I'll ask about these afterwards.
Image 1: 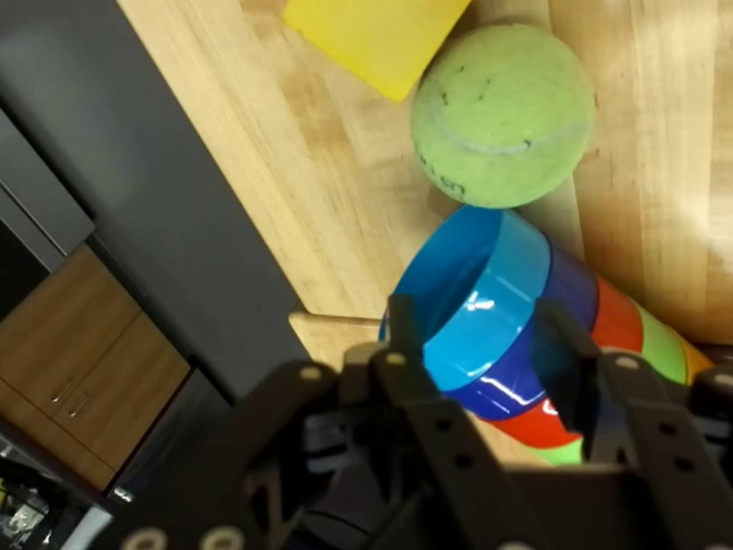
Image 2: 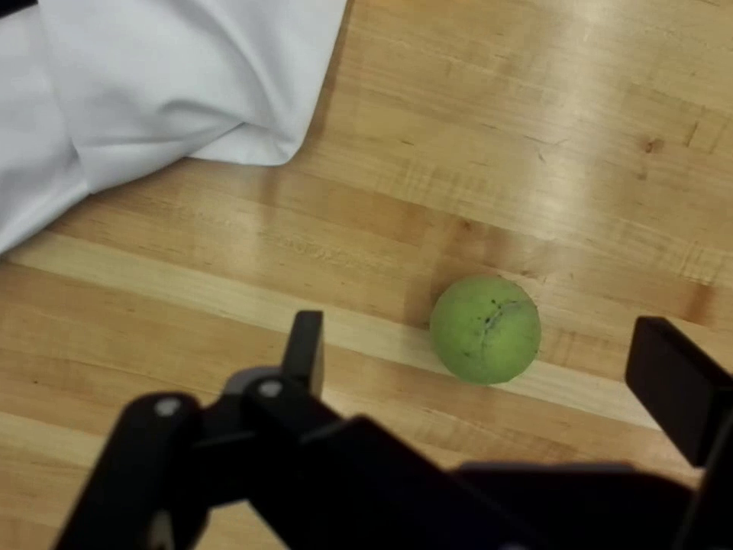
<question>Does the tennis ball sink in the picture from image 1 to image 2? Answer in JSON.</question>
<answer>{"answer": "yes"}</answer>
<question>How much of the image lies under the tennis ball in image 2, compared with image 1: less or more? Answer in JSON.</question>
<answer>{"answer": "less"}</answer>
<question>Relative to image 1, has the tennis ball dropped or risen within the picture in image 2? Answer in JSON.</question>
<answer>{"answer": "dropped"}</answer>
